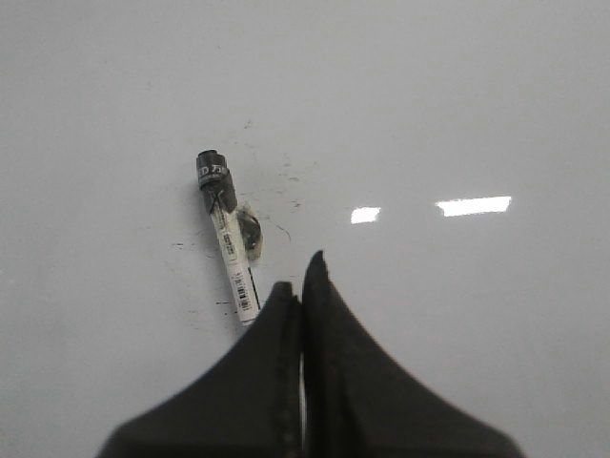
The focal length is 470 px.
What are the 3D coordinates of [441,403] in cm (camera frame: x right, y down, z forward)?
(2.0, 2.8, 6.8)

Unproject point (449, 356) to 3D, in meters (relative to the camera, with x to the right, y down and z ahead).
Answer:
(0.096, 0.099, 0.315)

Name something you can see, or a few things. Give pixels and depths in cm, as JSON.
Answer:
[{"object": "marker", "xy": [227, 232], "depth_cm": 30.1}]

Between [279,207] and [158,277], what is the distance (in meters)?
0.10

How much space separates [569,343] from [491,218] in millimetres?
95

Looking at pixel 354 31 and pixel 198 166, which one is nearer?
pixel 198 166

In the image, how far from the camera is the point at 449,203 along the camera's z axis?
32.7cm

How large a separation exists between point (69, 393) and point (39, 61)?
240mm

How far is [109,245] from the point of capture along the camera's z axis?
33.0cm

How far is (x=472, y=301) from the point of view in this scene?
31.8 centimetres

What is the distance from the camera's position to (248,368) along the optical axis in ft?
0.26

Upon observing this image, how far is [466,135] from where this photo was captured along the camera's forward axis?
0.33 m

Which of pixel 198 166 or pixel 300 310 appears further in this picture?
pixel 198 166

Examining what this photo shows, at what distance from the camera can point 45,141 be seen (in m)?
0.34

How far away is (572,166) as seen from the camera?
32.5 centimetres

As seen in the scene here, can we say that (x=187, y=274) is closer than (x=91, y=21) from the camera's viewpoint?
Yes

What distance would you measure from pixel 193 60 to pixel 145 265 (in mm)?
153

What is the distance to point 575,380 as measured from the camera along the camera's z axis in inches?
12.06
